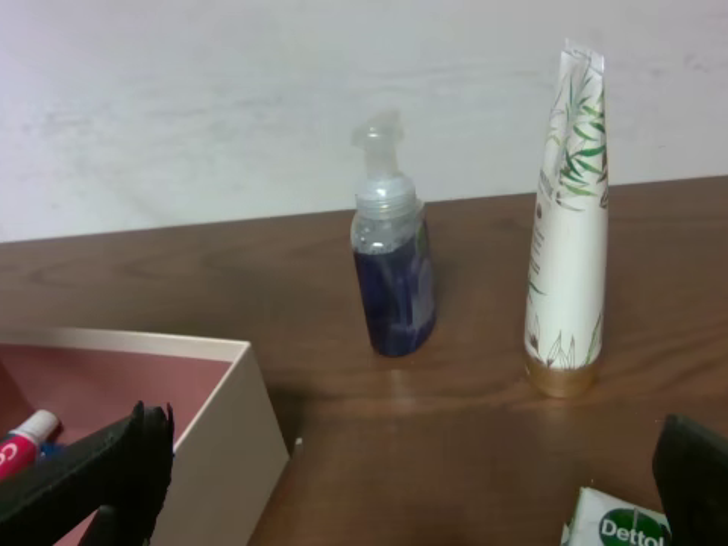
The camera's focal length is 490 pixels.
A crop window starts centred on the image; to bring it closer to the small green-and-white Dettol packet at (613, 522), should it slide right or left?
Answer:
right
Splitting the picture with one vertical line so the bottle at (390, 235) and the small green-and-white Dettol packet at (613, 522) land on different sides, which side gets the bottle at (390, 235): right or left?
Answer:
left
With view-space z negative in front of the camera, would the small green-and-white Dettol packet at (613, 522) or the bottle at (390, 235) have a z of greater magnitude? Answer the bottle at (390, 235) or the small green-and-white Dettol packet at (613, 522).
Answer:
the bottle
